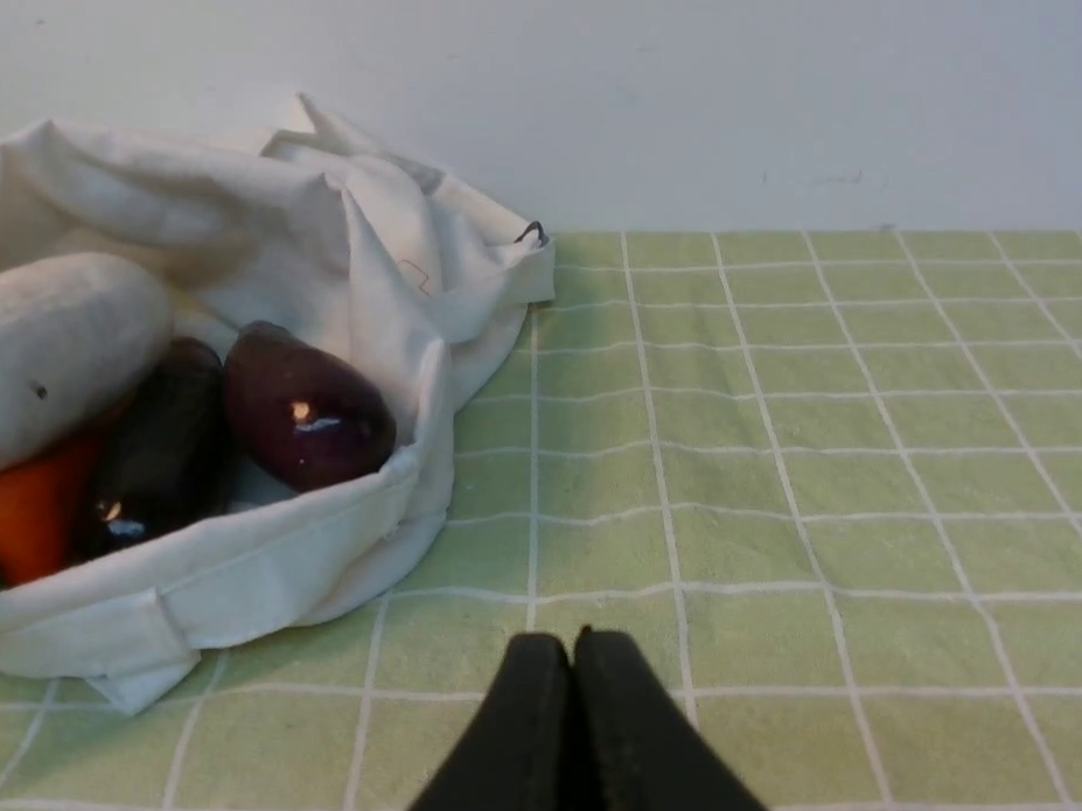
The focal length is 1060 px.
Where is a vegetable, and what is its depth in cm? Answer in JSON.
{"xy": [305, 407], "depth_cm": 32.3}
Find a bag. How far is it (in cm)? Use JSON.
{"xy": [314, 235], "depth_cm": 40.6}
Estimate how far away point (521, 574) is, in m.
0.368
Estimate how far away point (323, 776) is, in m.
0.303
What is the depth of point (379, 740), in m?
0.312
